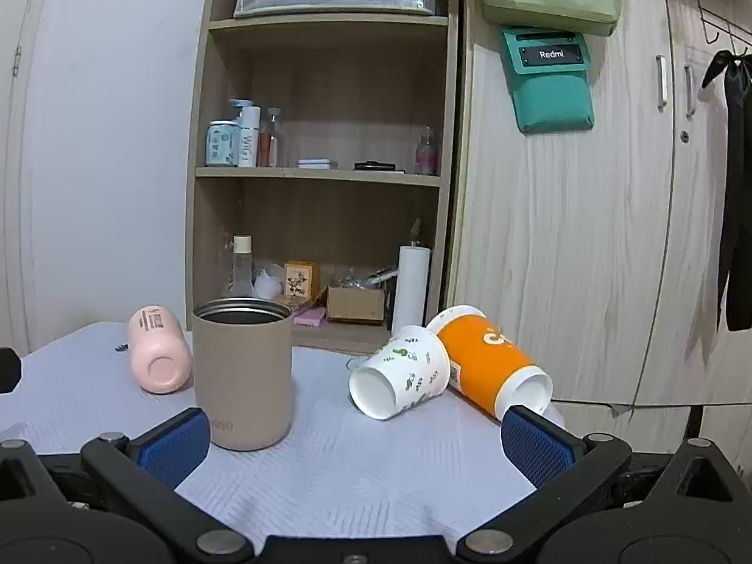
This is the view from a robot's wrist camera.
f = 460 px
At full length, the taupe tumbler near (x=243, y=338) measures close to 0.119 meters.
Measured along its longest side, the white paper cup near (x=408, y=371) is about 0.099 meters.
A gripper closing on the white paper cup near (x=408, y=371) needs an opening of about 0.062 meters.
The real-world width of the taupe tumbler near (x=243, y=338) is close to 0.072 meters.
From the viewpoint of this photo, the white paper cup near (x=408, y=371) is 0.396 meters away.
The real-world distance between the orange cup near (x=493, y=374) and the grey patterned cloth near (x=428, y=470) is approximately 0.121 meters.
